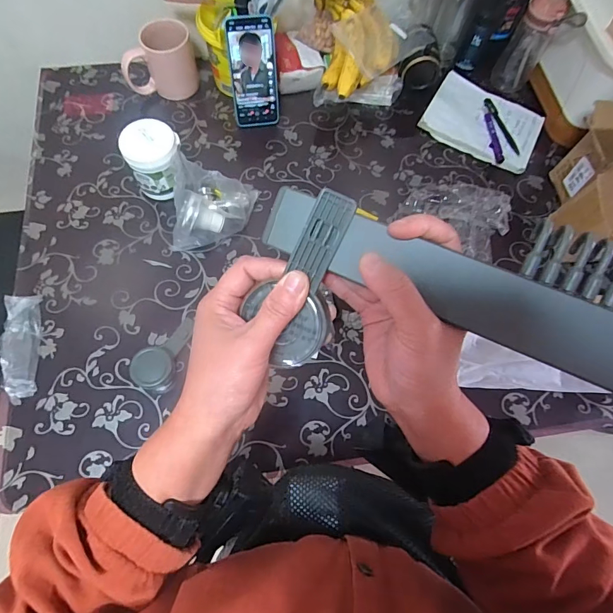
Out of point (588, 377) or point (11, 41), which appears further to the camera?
point (11, 41)

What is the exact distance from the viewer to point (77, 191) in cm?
67.6

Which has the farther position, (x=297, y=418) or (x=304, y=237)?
(x=297, y=418)

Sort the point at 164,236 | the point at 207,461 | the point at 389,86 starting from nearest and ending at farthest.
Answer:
the point at 207,461 → the point at 164,236 → the point at 389,86

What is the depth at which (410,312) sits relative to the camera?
22.6cm

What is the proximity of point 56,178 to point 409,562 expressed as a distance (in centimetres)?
76.4

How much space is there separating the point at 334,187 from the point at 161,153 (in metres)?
0.297

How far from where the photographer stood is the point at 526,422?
1.898 feet

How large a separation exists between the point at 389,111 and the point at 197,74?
378 millimetres

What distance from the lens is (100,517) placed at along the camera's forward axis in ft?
0.770

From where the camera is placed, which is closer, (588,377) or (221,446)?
(588,377)

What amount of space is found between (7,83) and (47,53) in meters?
0.122

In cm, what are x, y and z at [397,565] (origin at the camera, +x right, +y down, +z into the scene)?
(7.0, 20.2, 31.3)

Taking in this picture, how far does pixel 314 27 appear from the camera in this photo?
0.752 metres

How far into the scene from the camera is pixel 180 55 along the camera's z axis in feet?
2.328

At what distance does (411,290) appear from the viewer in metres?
0.229

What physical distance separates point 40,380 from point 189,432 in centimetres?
44.1

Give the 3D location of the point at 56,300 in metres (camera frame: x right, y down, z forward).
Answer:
(-0.388, -0.010, 0.604)

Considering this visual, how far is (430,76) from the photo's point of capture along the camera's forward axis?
75.2 cm

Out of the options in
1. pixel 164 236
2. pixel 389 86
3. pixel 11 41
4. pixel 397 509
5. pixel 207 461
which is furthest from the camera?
pixel 11 41

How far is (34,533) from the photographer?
245mm

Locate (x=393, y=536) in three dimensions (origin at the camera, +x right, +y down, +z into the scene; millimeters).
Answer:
(76, 203, 353)

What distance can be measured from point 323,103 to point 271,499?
2.313ft
